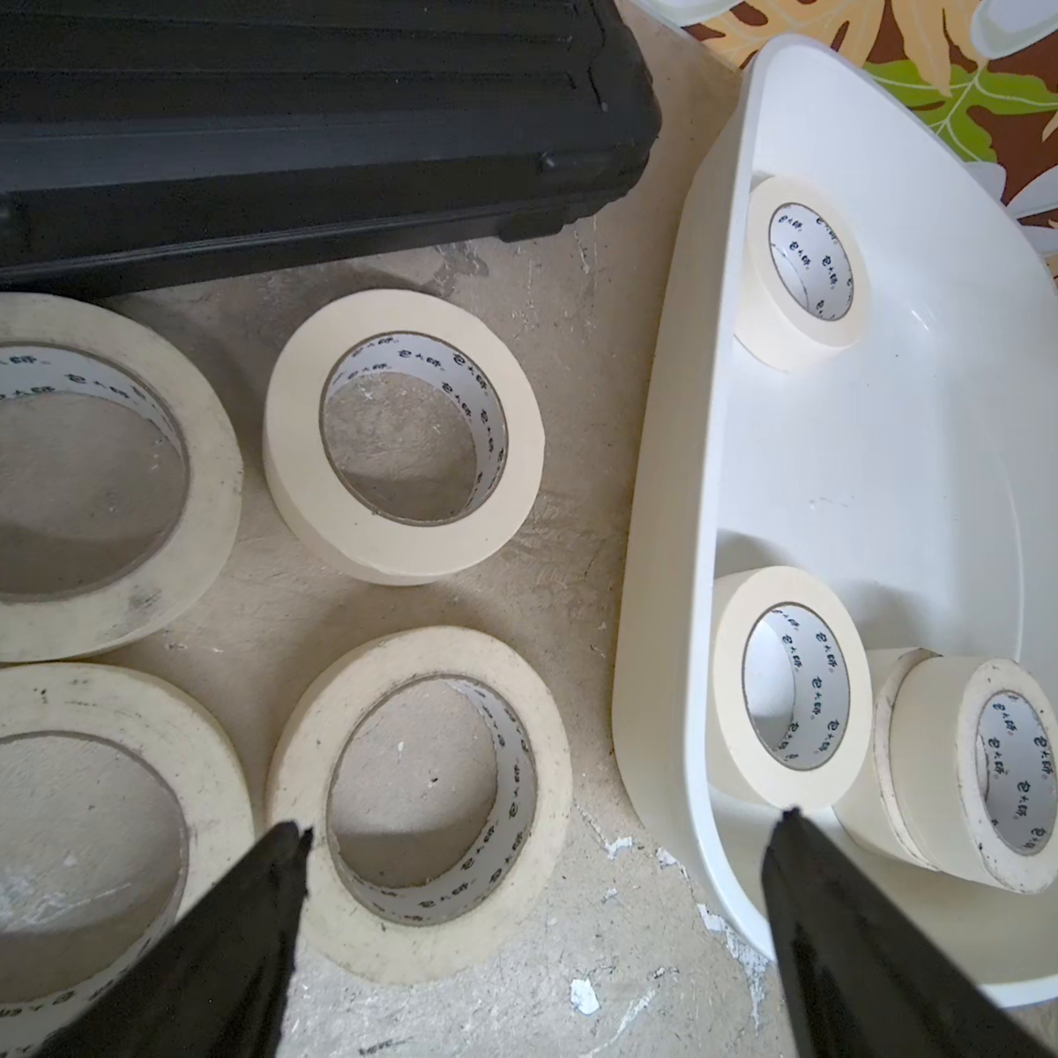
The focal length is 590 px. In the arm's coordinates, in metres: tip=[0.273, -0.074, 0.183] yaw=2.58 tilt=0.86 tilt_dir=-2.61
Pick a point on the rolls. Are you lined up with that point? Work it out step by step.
Rolls: at (433, 798)
Spot straight below the gripper: (353, 760)
Offset right in the image ≈ 0.035 m
Offset up in the image ≈ -0.016 m
Image right, in the arm's axes = (cos(yaw), sin(yaw)) = (cos(2.58), sin(2.58)) = (-0.846, 0.533)
Image up, in the arm's axes = (-sin(yaw), cos(yaw)) = (-0.533, -0.846)
Move = offset right × image right + offset up × image up = 0.035 × (-0.846, 0.533) + (-0.016) × (-0.533, -0.846) = (-0.021, 0.032) m
New position = tip + move = (0.273, -0.074) + (-0.021, 0.032) = (0.252, -0.042) m
Distance to move = √((-0.021)² + 0.032²) = 0.038 m
Lined up (within 0.02 m)? 0.038 ≥ 0.02, so no
